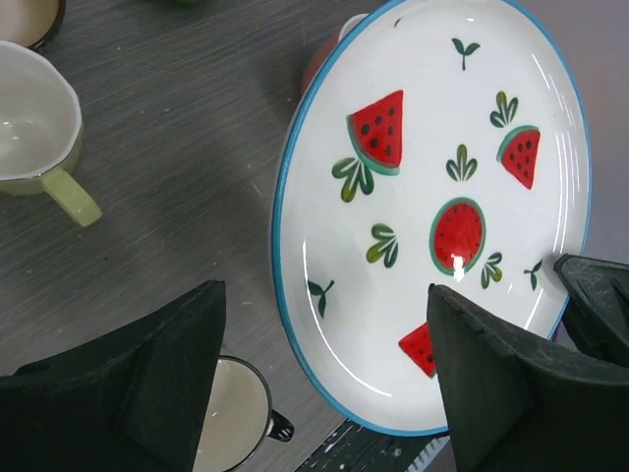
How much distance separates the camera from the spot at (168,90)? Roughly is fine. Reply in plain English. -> It's roughly 40 cm from the lens.
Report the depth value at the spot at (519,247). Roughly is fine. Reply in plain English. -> 23 cm.
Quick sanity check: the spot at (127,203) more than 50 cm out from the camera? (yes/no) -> No
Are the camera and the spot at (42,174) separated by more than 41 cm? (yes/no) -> No
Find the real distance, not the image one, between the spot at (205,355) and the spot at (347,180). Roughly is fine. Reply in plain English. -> Around 9 cm, point to point.
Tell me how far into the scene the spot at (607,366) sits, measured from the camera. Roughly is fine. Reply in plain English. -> Maybe 7 cm.
